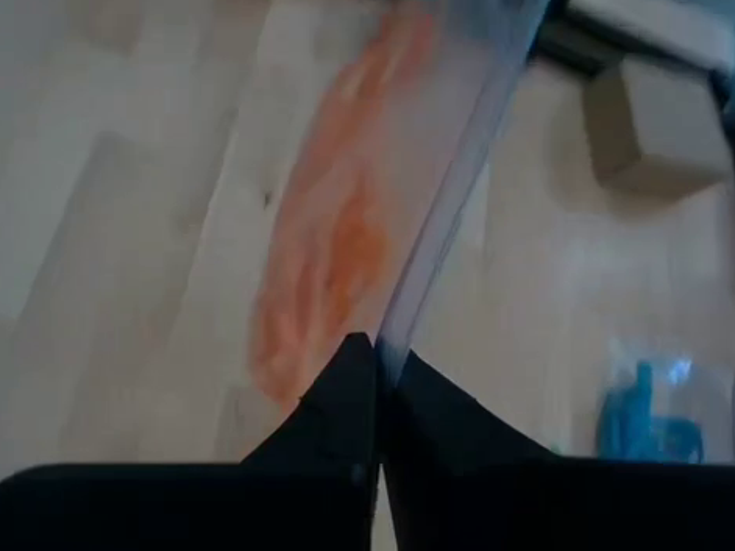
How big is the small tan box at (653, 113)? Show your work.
Real size ≈ 12.5 cm
Edges: (644, 61), (668, 193)
Apparent size = √((668 − 644)² + (193 − 61)²) = 134 px
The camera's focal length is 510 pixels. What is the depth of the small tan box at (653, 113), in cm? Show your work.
Distance = focal length × real size / apparent size = 510 × 12.5 / 134 = 47.6 cm
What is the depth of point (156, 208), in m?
0.339
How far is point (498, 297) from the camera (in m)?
0.398
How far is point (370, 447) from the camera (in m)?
0.064
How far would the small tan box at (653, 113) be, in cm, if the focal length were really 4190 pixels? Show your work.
Distance = focal length × real size / apparent size = 4190 × 12.5 / 134 = 390.9 cm
